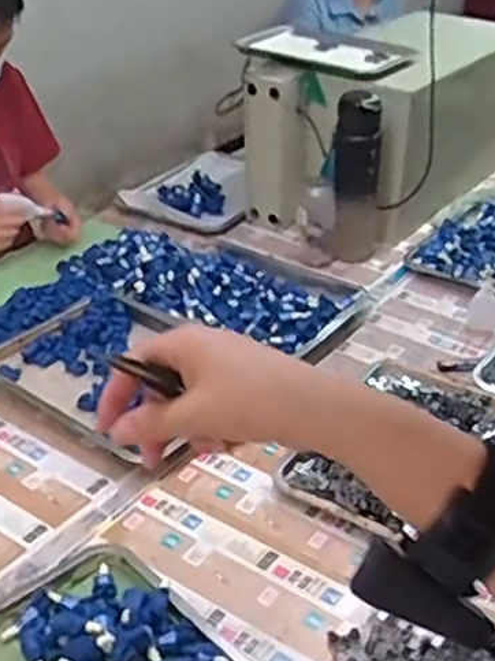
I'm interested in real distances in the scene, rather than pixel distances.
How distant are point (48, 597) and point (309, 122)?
37.03 inches

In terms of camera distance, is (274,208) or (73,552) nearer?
(73,552)

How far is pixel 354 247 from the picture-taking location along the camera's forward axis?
4.491 feet

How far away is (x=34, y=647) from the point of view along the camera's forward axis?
2.364 feet

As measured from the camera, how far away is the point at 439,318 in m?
1.205

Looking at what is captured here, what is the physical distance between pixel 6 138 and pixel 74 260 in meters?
0.276

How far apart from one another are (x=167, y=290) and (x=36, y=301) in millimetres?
195

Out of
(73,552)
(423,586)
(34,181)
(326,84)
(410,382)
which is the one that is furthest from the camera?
(34,181)

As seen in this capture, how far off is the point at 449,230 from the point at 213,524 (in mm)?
765

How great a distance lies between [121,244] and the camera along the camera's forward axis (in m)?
1.290

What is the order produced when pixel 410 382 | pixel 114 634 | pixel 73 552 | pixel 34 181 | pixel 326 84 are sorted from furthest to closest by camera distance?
pixel 34 181, pixel 326 84, pixel 410 382, pixel 73 552, pixel 114 634

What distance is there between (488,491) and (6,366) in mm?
867

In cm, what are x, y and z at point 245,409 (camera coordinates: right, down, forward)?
(-0.1, 3.8, 37.0)

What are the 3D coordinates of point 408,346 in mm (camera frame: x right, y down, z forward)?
(241, 25, 1151)

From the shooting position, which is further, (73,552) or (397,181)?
(397,181)

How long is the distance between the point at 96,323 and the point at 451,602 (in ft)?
2.872

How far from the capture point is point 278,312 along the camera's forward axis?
1183mm

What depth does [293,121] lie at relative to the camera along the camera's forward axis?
4.461 ft

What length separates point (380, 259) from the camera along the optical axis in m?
1.359

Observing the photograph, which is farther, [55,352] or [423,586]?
[55,352]

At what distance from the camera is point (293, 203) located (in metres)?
1.428

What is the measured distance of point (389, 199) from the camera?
135.0 centimetres

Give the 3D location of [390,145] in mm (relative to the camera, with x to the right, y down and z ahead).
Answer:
(235, -299, 1291)
